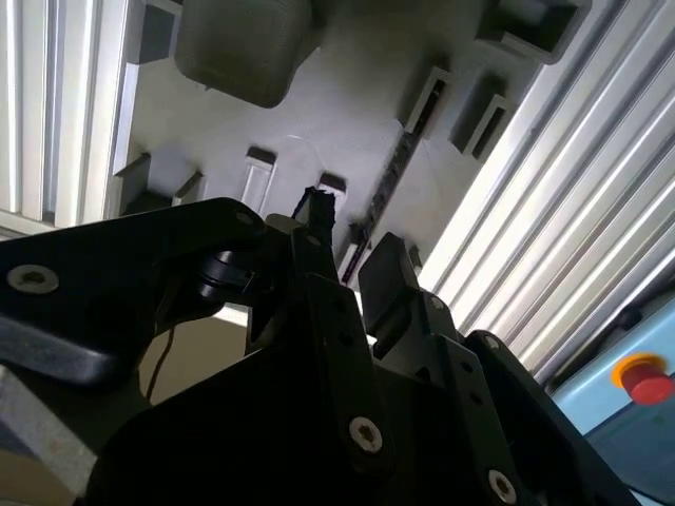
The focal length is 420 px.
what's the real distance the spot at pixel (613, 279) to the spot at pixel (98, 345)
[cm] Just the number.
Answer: 34.3
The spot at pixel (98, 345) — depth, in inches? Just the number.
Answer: 2.4
